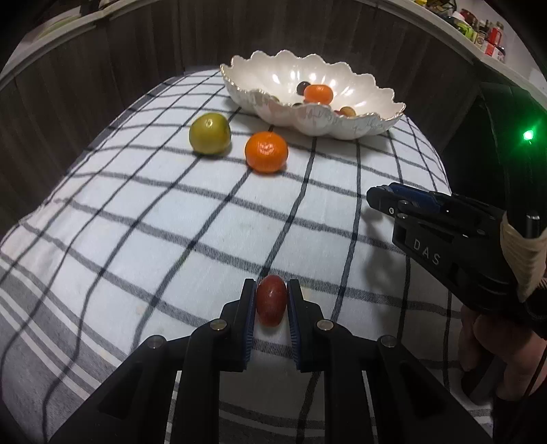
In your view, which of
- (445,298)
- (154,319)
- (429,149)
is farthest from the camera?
(429,149)

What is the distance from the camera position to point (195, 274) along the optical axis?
15.0 centimetres

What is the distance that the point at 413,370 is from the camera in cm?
4.8

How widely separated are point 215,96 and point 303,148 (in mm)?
197

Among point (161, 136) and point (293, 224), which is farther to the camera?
point (161, 136)

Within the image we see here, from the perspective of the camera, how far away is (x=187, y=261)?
0.154 m

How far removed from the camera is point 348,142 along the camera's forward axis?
0.845ft

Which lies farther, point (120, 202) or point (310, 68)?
point (310, 68)

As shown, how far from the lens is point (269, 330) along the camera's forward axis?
133 mm

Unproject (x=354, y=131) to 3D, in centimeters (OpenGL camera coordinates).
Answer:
(9.6, 11.7, -20.8)

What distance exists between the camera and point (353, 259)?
0.168m

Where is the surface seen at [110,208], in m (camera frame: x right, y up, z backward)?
(-0.166, 0.026, -0.171)

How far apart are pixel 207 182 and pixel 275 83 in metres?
0.272

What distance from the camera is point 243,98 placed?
213mm

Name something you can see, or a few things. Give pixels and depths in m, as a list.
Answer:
- checked cloth [170, 222]: 0.170 m
- red grape [271, 305]: 0.110 m

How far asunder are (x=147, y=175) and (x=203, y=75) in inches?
12.77

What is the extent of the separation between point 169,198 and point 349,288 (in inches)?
7.06

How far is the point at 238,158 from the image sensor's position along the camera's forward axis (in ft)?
0.722
